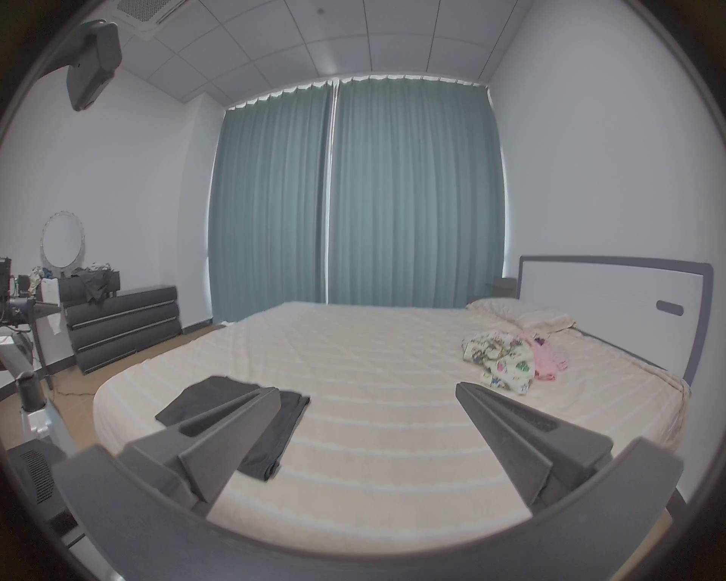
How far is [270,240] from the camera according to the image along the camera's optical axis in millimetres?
1951

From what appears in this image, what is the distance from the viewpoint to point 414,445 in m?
0.321

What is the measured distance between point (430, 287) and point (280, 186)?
1874mm

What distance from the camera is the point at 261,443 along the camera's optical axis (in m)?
0.288

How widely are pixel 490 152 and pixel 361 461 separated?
2514mm

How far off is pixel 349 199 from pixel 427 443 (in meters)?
1.900

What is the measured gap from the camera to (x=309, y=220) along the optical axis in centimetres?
186.8

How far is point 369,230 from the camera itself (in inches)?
71.37

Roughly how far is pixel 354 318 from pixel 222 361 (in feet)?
2.572

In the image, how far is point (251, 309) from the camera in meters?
2.127

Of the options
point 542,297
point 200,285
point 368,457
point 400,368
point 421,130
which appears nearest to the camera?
point 368,457

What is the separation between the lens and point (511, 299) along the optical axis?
139.2 cm

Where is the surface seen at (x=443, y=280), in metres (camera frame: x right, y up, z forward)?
(0.784, 0.098, 1.819)

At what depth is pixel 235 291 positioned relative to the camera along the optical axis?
2095 mm

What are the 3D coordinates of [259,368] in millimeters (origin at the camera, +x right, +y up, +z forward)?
(-338, -258, 575)

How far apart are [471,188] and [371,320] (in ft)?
5.352

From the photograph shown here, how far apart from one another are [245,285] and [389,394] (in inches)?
84.98

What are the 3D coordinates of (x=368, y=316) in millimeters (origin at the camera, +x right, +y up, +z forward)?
(37, -167, 1283)

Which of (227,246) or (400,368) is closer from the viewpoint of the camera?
(400,368)

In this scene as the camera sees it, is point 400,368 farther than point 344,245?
No

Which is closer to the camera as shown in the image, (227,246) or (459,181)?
(459,181)

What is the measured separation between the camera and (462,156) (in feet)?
5.230

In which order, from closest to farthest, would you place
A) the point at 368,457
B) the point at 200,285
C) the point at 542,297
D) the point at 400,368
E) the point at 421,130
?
1. the point at 368,457
2. the point at 400,368
3. the point at 542,297
4. the point at 421,130
5. the point at 200,285
